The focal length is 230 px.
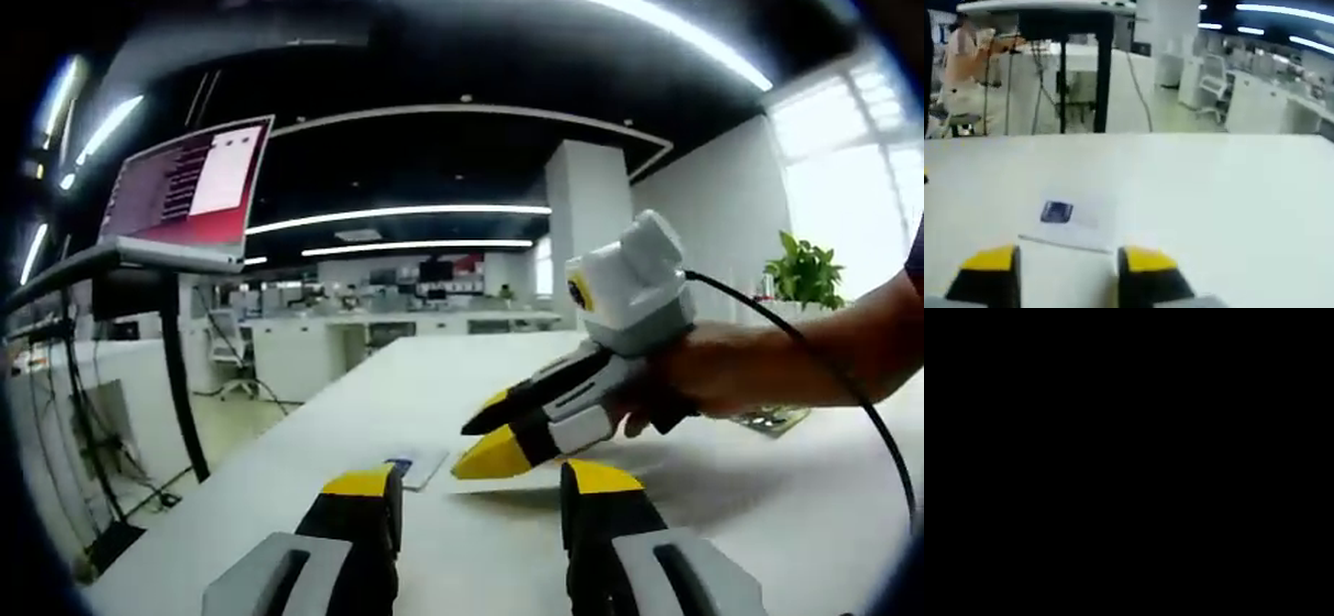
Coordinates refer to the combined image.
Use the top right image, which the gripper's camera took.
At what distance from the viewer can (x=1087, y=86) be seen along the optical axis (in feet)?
6.439

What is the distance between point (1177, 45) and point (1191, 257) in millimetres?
4291

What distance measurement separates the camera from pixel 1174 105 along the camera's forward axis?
3558 mm

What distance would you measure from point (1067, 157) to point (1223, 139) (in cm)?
26.1

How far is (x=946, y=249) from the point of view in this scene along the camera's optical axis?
4.29 inches

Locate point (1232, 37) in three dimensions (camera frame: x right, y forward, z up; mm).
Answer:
(2506, 4386, 2530)

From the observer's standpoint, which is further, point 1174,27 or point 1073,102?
point 1174,27

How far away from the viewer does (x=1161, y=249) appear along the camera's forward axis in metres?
0.155

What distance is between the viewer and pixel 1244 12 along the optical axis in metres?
4.028

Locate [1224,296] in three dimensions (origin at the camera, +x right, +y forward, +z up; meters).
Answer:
(0.069, 0.122, -0.091)

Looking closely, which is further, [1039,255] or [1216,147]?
[1216,147]

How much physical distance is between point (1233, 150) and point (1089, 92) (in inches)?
71.45

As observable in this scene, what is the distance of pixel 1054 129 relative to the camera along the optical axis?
1667mm

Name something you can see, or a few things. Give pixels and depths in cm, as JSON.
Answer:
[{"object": "small blue card", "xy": [1058, 212], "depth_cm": 16.9}]

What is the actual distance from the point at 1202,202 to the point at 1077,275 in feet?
0.445

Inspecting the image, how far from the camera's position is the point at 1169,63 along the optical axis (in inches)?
169.33

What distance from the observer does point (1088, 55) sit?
5.402 ft

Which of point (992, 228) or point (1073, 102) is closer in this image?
point (992, 228)
